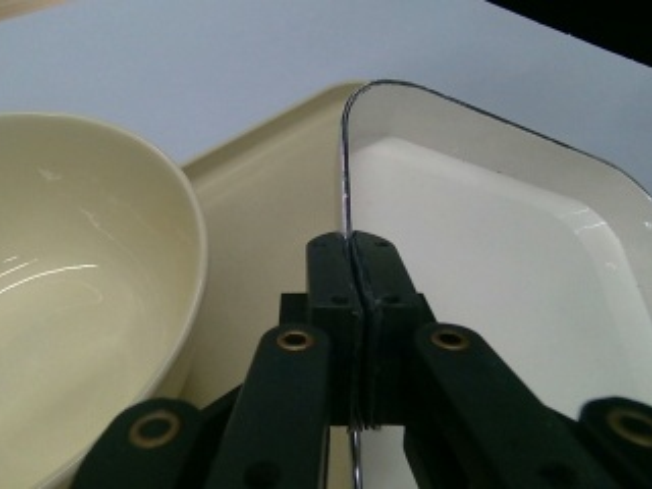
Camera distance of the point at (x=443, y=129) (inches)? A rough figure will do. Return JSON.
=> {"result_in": 9}
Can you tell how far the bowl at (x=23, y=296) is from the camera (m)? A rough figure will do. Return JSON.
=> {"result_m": 0.17}
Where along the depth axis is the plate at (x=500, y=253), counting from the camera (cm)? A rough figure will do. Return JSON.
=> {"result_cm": 20}
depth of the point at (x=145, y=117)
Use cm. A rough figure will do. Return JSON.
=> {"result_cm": 25}
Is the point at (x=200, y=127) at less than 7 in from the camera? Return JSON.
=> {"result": false}
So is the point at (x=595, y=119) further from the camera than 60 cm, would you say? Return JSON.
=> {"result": false}
